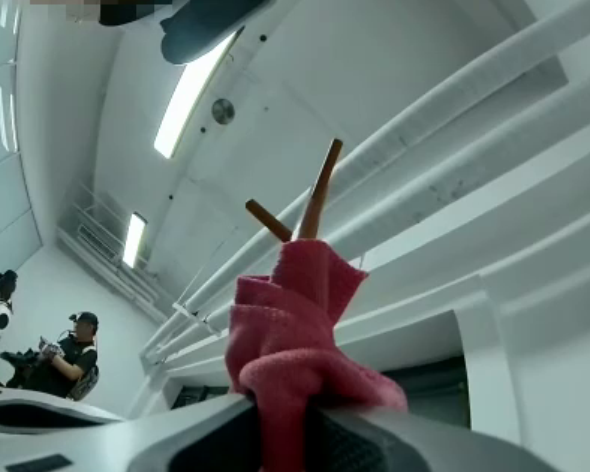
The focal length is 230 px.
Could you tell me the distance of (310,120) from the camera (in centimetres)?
157.4

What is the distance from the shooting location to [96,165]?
2219 mm

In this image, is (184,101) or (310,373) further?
(184,101)

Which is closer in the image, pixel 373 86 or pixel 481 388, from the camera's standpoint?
pixel 481 388

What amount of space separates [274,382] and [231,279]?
3.294ft

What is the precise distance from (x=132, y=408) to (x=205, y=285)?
2.56 m

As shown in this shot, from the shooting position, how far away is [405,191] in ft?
2.07

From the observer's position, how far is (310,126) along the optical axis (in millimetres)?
1594

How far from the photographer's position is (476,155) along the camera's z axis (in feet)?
1.64

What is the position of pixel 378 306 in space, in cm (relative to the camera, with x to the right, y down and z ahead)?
(33.3, 26.9, 83.4)

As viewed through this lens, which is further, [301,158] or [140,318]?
[140,318]

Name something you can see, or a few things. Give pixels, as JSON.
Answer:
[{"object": "pegs", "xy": [310, 213]}]

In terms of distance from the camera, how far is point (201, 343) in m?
1.61

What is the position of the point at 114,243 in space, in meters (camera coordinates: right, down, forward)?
(-2.612, -0.001, 2.754)

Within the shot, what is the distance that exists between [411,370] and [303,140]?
5.194ft

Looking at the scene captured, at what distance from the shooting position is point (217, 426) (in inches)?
2.00

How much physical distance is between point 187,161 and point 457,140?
2.02 m

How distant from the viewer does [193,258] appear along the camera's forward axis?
2.61m
